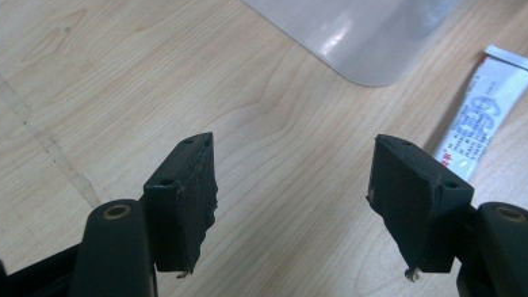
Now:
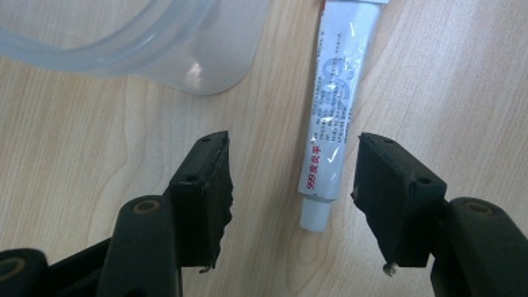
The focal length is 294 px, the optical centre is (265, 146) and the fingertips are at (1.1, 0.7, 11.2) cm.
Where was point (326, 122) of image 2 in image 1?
[464, 139]
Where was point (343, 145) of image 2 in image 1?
[474, 162]
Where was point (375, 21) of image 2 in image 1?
out of view
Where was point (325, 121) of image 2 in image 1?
[463, 138]
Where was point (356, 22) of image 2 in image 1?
[512, 79]
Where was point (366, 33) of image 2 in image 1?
[519, 89]
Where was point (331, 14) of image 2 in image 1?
[489, 67]
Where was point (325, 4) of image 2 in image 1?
[485, 60]
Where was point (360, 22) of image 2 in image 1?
[516, 80]
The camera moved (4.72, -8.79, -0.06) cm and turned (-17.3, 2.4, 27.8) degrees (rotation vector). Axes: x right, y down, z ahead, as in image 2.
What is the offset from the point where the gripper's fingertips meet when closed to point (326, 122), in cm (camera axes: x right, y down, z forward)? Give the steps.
Match in image 1: (464, 139)
Lens distortion: small
Without the rotation = (464, 139) rotated by (17.3, -2.4, -27.8) degrees = (416, -48)
Parallax in y = -48 - 122 = -170 px
Pixels from centre = -48 - 146 = -194 px
Depth = (focal length * move down - pixels from centre * move ahead) / parallax = (294 * (-8.79) - (-194) * (-0.06)) / (-170) = (-2584.26 - 11.64) / (-170) = -2595.9 / (-170) = 15.3 cm
Right of the camera = (x - centre x) * depth / focal length = (326 - 265) * 15.3 / 294 = 3.2 cm
Down from the camera = (y - centre y) * depth / focal length = (122 - 146) * 15.3 / 294 = -1.2 cm
Offset = (right, down, depth) - fingertips = (3.2, -1.2, 15.3) - (1.1, 0.7, 11.2) = (2.1, -1.9, 4.1) cm
Between the fingers? no
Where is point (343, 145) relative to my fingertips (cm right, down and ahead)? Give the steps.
Match in image 1: (474, 162)
Lens distortion: small
Without the rotation = (474, 162) rotated by (17.3, -2.4, -27.8) degrees = (433, -28)
Parallax in y = -28 - 145 = -173 px
Pixels from centre = -28 - 146 = -174 px
Depth = (focal length * move down - pixels from centre * move ahead) / parallax = (294 * (-8.79) - (-174) * (-0.06)) / (-173) = (-2584.26 - 10.44) / (-173) = -2594.7 / (-173) = 15.0 cm
Right of the camera = (x - centre x) * depth / focal length = (343 - 265) * 15.0 / 294 = 4.0 cm
Down from the camera = (y - centre y) * depth / focal length = (145 - 146) * 15.0 / 294 = -0.1 cm
Offset = (right, down, depth) - fingertips = (4.0, -0.1, 15.0) - (1.1, 0.7, 11.2) = (2.9, -0.8, 3.8) cm
Between the fingers? no
